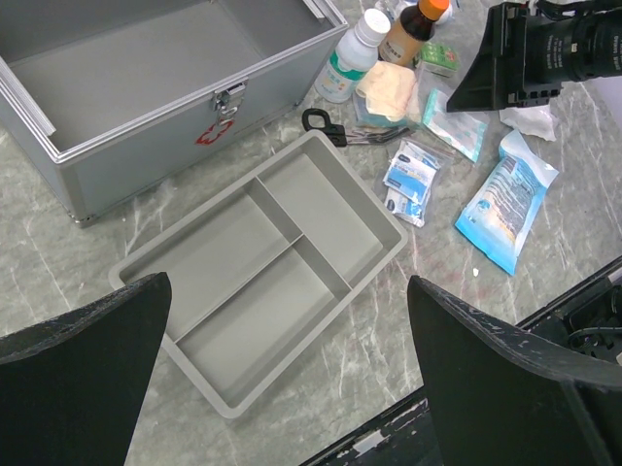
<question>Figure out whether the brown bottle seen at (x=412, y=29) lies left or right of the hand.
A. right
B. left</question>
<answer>A</answer>
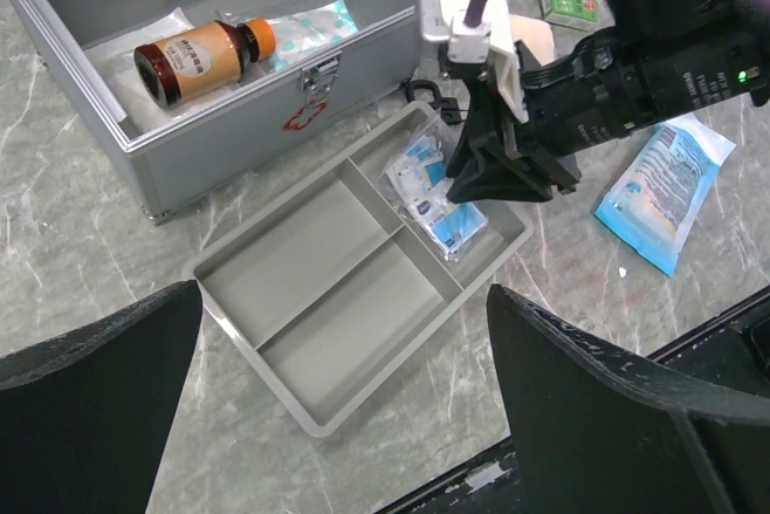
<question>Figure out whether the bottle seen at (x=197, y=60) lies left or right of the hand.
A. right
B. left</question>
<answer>B</answer>
